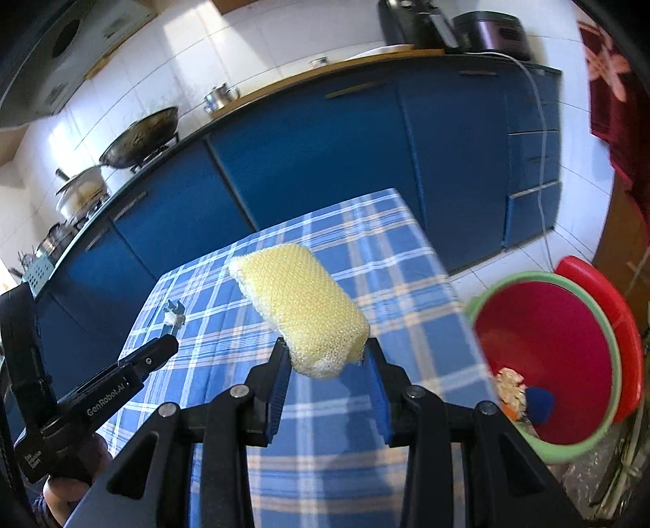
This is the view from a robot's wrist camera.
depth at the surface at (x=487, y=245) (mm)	822
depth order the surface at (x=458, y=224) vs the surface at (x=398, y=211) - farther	surface at (x=458, y=224)
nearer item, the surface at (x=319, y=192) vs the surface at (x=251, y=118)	surface at (x=251, y=118)
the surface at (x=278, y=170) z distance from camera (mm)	544
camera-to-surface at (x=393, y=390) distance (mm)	77
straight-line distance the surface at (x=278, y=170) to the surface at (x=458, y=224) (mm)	597
